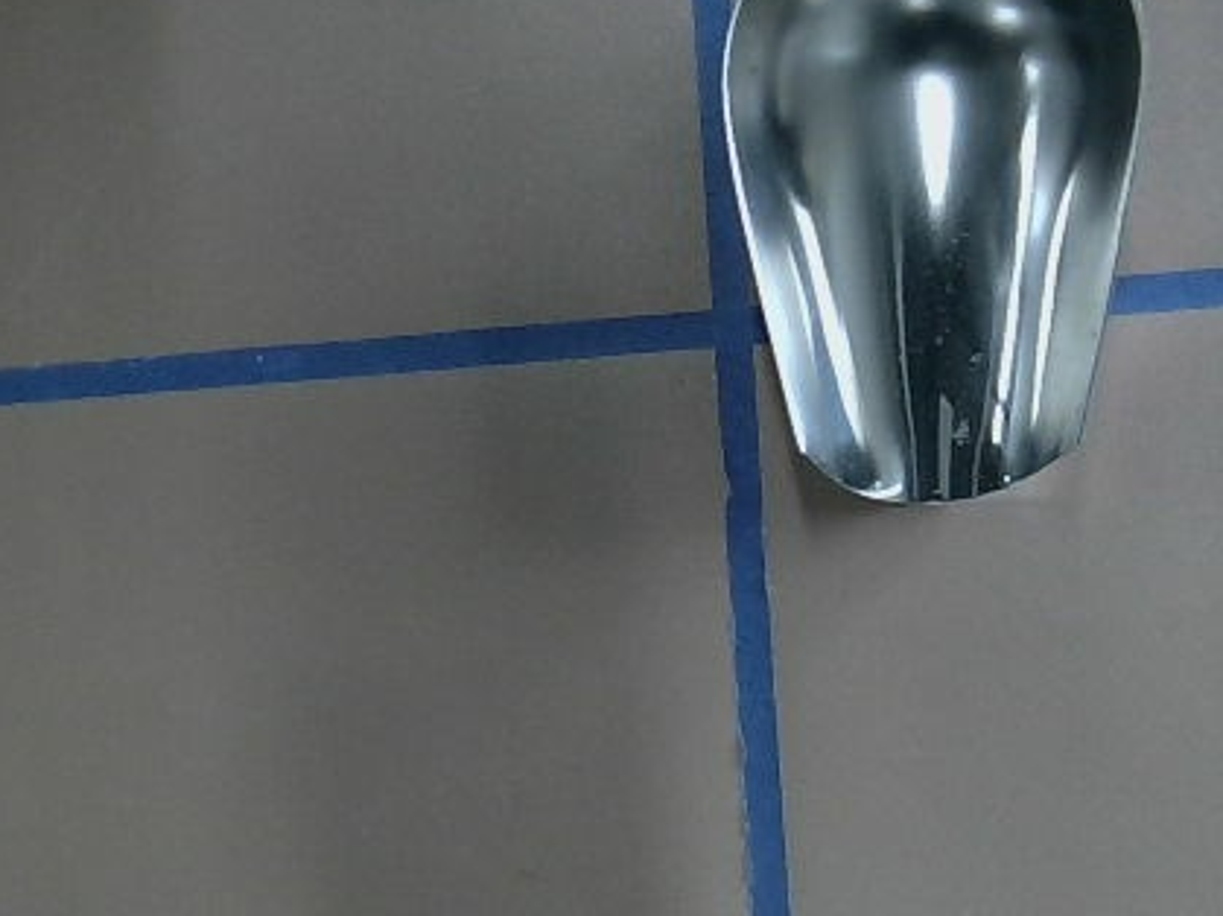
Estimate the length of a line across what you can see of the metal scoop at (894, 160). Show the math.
True size ≈ 9.3 cm
Edge pixels: (734, 160), (1131, 160)
Size in pixels = 1131 − 734 = 397 px
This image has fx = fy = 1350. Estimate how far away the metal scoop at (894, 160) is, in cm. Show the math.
Depth = focal length × true size ÷ size in pixels = 1350 × 9.3 ÷ 397 = 31.6 cm
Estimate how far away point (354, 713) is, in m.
0.356
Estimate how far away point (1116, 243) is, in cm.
31.8
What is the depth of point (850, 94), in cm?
31.8
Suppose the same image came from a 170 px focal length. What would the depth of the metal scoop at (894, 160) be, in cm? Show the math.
Depth = focal length × true size ÷ size in pixels = 170 × 9.3 ÷ 397 = 4.0 cm
